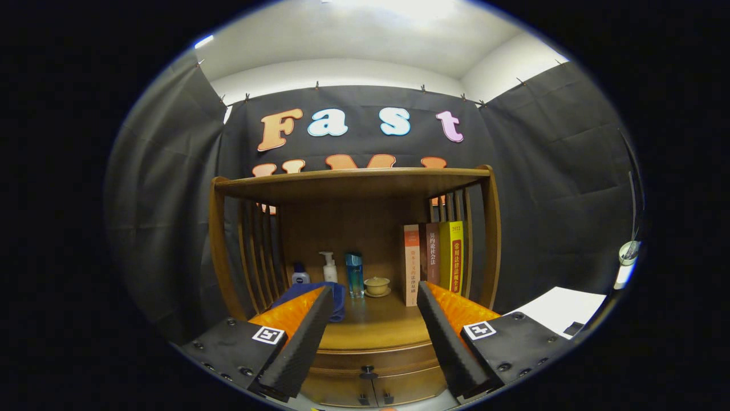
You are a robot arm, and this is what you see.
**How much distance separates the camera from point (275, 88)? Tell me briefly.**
Somewhere near 1014 mm.

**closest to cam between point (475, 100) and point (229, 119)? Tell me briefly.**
Should be point (229, 119).

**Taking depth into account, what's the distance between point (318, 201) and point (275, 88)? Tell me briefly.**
approx 1327 mm

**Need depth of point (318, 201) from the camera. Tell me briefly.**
Approximately 595 mm.

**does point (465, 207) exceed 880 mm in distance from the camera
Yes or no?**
no

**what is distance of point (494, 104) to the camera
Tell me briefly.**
Point (494, 104) sits about 1066 mm away.

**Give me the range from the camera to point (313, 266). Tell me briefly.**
622 mm from the camera.

